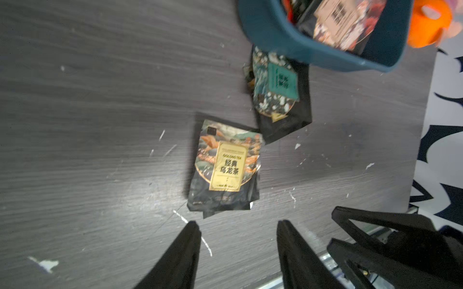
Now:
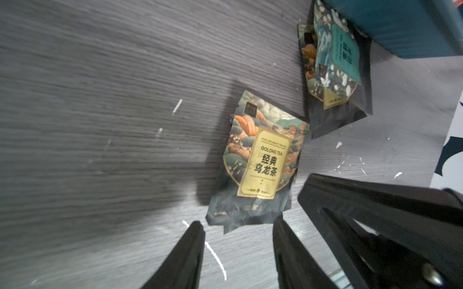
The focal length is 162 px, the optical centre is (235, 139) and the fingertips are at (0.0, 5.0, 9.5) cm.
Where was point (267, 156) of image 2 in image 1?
[229, 161]
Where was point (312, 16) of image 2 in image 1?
[251, 61]
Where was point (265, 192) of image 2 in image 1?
[231, 186]
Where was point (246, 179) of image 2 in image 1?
[214, 178]
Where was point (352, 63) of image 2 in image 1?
[289, 86]
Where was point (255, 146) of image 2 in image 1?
[218, 155]
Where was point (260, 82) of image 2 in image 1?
[219, 110]
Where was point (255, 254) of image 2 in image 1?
[234, 236]
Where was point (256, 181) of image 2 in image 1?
[223, 179]
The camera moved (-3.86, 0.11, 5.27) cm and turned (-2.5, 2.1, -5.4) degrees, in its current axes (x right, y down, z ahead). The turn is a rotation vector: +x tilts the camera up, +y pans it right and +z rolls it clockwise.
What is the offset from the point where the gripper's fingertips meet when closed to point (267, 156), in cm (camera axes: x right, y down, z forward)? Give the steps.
Same point in image 1: (229, 161)
Lens distortion: small
With the camera's turn undone = (229, 161) rotated by (2.5, -2.1, 5.4) degrees = (221, 153)
Parallax in x = 221 - 267 = -46 px
Pixels from centre = 221 - 235 = -14 px
Depth = (focal length * move right - pixels from centre * move ahead) / parallax = (162 * (-3.86) - (-14) * 5.27) / (-46) = (-625.32 - (-73.78)) / (-46) = -551.54 / (-46) = 12.0 cm
Right of the camera = (x - centre x) * depth / focal length = (267 - 235) * 12.0 / 162 = 2.4 cm
Down from the camera = (y - centre y) * depth / focal length = (156 - 139) * 12.0 / 162 = 1.3 cm
From the fingertips = (right, down, depth) - fingertips = (2.4, 1.3, 12.0) - (0.0, 5.0, 9.5) = (2.4, -3.7, 2.5) cm
Would closing now pinch that exact spot? no
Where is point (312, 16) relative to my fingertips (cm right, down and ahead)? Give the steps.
Same point in image 1: (251, 61)
Lens distortion: small
With the camera's turn undone = (251, 61) rotated by (2.5, -2.1, 5.4) degrees = (253, 54)
Parallax in x = 253 - 312 = -59 px
Pixels from centre = 253 - 235 = 18 px
Depth = (focal length * move right - pixels from centre * move ahead) / parallax = (162 * (-3.86) - 18 * 5.27) / (-59) = (-625.32 - 94.86) / (-59) = -720.18 / (-59) = 12.2 cm
Right of the camera: about 5.8 cm
Down from the camera: about -8.7 cm
From the fingertips = (right, down, depth) - fingertips = (5.8, -8.7, 12.2) - (0.0, 5.0, 9.5) = (5.8, -13.7, 2.7) cm
Would closing now pinch that exact spot? no
